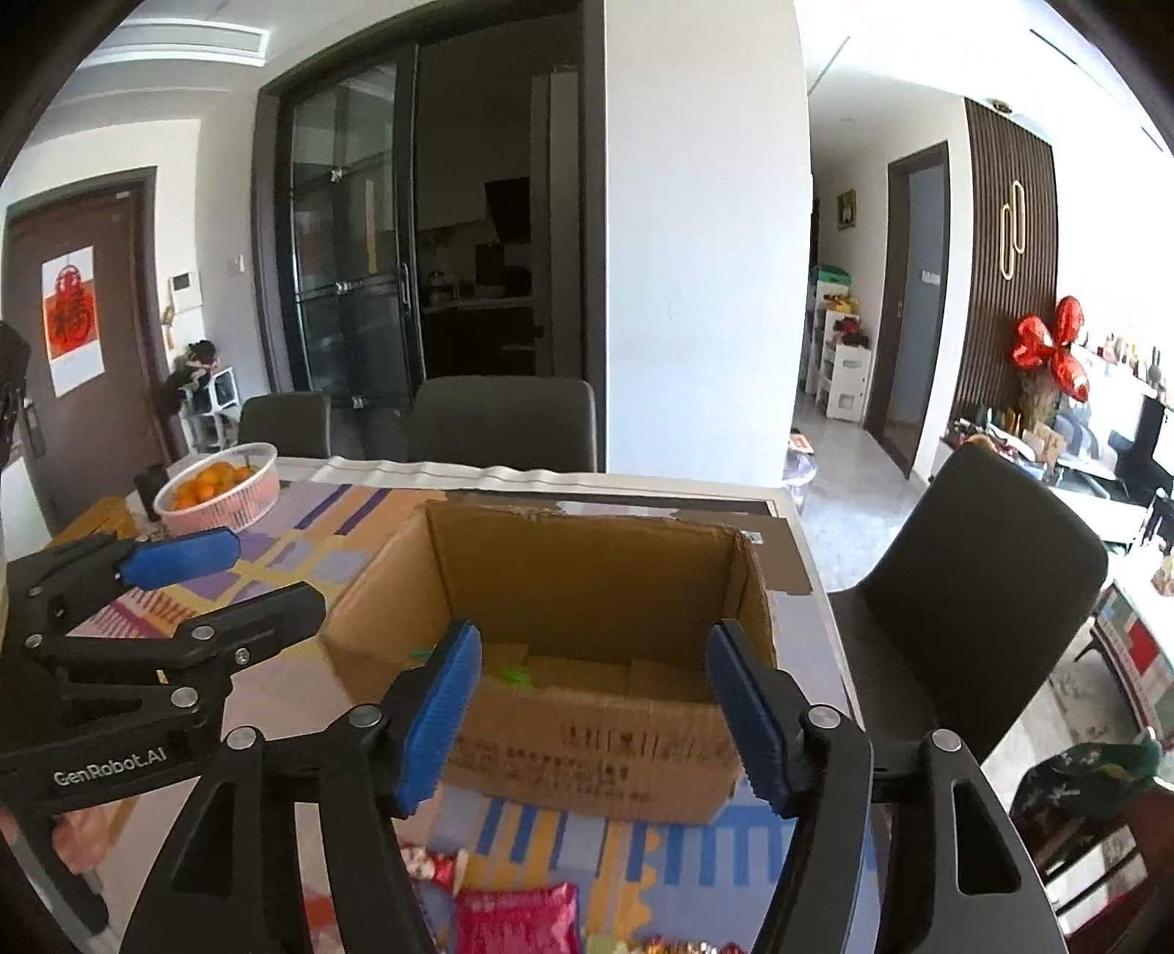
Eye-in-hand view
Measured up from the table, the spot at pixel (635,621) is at 2.5 inches.
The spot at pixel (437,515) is 5.7 inches above the table.
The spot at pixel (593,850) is 0.0 inches above the table.
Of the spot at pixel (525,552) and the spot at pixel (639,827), the spot at pixel (525,552) is higher.
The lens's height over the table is 12.3 inches.
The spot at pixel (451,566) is 3.8 inches above the table.
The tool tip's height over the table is 8.5 inches.
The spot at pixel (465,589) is 3.0 inches above the table.
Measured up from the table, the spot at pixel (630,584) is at 4.0 inches.
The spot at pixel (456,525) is 5.4 inches above the table.
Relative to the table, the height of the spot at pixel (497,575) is 3.7 inches.
